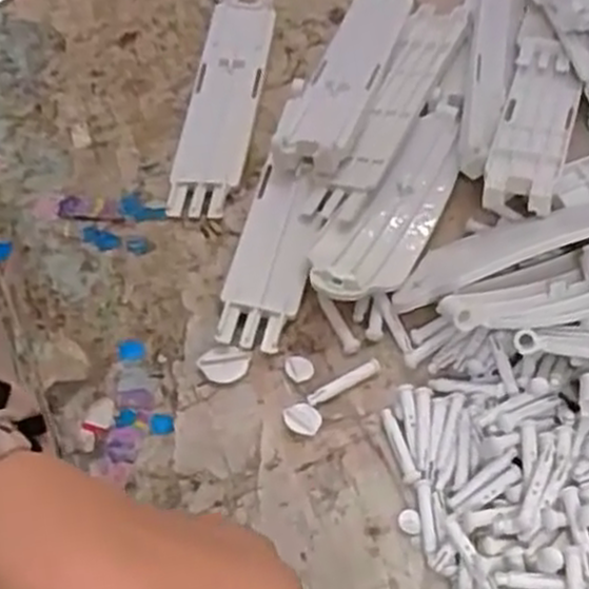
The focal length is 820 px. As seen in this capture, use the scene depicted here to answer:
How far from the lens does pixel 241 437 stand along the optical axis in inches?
15.15

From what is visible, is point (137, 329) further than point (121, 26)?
No

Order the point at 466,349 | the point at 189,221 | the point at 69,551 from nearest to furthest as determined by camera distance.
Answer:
the point at 69,551
the point at 466,349
the point at 189,221

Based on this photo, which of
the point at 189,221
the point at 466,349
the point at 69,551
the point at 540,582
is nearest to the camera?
the point at 69,551

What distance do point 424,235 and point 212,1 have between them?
247mm

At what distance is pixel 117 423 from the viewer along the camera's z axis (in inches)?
15.56

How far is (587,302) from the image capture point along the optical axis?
390 mm

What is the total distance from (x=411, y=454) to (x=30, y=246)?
9.32 inches

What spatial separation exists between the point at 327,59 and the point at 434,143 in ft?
0.300

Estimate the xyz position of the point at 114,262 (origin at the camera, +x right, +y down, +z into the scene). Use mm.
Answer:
(-94, -15, 457)

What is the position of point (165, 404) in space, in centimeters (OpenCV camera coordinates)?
(-6.1, 5.4, 40.1)

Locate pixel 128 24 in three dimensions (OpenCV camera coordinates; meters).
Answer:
(-0.105, -0.172, 0.575)

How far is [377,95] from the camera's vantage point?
19.57 inches

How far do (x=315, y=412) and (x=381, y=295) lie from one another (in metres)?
0.070

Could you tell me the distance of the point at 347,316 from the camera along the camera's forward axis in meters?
0.421

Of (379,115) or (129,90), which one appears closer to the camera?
(379,115)

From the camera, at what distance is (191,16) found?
1.912 feet

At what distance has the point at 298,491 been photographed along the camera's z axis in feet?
1.213

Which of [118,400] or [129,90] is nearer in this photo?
[118,400]

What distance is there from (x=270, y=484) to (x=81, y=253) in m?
0.171

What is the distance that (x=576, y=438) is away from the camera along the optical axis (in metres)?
0.345

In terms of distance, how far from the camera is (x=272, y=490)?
14.64 inches

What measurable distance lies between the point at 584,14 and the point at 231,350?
11.58 inches
